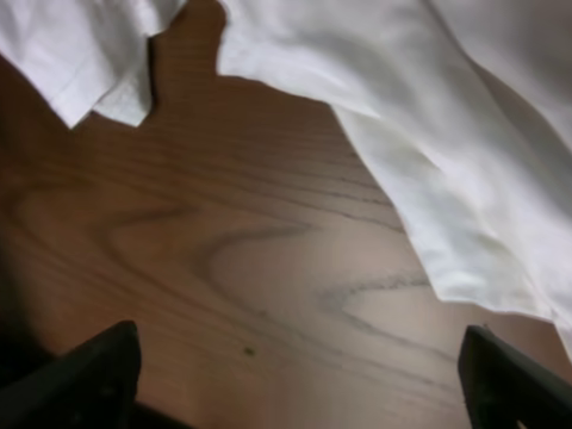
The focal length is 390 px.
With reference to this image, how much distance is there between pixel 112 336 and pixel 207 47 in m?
0.179

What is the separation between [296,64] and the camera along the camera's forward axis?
0.172m

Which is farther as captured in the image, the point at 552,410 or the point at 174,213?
the point at 174,213

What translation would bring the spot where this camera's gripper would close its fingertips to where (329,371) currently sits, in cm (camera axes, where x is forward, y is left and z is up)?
(15.1, -2.5, -6.6)

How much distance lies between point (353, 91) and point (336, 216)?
7.2 centimetres

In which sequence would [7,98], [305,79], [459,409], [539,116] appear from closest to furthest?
[539,116] < [305,79] < [459,409] < [7,98]

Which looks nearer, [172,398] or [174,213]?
[174,213]

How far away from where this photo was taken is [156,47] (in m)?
0.232

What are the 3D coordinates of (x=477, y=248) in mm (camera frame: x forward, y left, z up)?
(174, -88, -16)

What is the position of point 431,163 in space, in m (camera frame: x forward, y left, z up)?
(0.172, -0.066, 0.023)

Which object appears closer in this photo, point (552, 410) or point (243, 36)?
point (552, 410)

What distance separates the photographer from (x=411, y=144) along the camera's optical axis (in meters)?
0.173

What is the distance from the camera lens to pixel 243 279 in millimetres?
255

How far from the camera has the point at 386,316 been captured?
0.217 meters

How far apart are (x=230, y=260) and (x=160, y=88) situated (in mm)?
116

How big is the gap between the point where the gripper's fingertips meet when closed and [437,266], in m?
0.110

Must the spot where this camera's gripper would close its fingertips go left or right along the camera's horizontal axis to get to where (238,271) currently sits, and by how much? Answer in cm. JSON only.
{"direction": "left", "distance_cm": 3.4}

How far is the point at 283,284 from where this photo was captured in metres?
0.242

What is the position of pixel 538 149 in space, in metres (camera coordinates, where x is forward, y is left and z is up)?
(0.135, -0.091, 0.023)

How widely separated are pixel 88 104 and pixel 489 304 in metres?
0.241

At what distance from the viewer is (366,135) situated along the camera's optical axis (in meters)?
0.182

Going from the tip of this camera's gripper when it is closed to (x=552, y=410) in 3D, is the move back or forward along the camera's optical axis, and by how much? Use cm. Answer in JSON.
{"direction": "back", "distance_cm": 3.4}

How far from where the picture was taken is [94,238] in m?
0.312

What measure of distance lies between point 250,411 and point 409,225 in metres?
0.197

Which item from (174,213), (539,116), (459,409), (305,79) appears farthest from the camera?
(174,213)

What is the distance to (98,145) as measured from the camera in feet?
0.914

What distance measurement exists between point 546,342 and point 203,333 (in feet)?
0.713
